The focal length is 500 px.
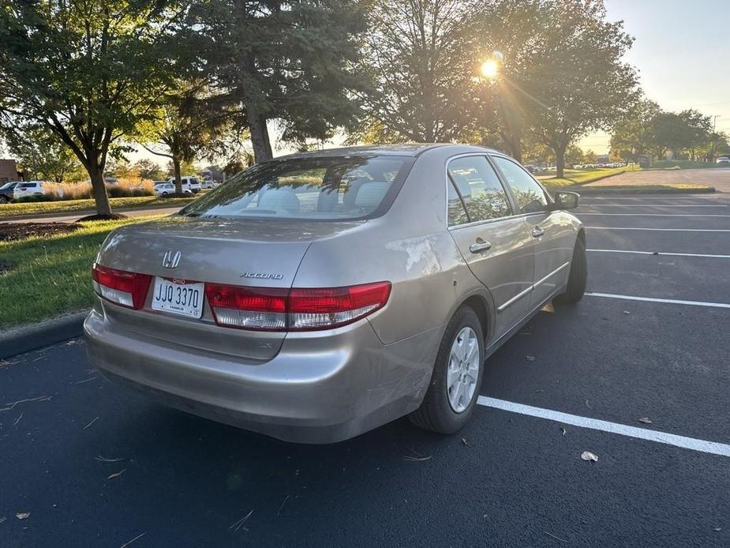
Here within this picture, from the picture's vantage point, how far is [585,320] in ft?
15.8

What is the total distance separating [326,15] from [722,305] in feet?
33.8

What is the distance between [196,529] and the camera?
2.19 meters

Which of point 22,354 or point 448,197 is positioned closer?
point 448,197

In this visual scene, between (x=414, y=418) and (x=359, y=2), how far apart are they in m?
14.7

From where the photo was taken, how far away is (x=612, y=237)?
996 centimetres

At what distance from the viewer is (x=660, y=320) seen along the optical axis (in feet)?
15.5

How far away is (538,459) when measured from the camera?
263 centimetres

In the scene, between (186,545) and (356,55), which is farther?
(356,55)

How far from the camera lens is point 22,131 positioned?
46.4 feet

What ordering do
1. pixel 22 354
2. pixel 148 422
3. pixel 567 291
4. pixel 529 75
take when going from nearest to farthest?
1. pixel 148 422
2. pixel 22 354
3. pixel 567 291
4. pixel 529 75

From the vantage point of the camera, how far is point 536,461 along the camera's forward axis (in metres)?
2.61

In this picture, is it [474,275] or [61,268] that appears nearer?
[474,275]

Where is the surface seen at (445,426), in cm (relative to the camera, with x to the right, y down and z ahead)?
(44, 83, 273)

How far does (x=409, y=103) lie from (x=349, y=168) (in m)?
18.5

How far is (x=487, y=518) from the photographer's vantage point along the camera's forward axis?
7.20ft

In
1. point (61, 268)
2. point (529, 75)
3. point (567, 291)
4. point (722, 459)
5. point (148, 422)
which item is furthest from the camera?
point (529, 75)

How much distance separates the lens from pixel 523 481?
2.44 metres

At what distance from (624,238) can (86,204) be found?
2768cm

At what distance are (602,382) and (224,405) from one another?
2.63 m

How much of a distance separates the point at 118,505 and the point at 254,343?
3.56 feet

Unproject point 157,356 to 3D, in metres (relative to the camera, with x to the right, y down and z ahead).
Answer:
(-0.99, 0.39, 2.37)

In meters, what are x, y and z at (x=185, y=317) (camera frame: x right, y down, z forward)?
(-0.82, 0.20, 2.28)
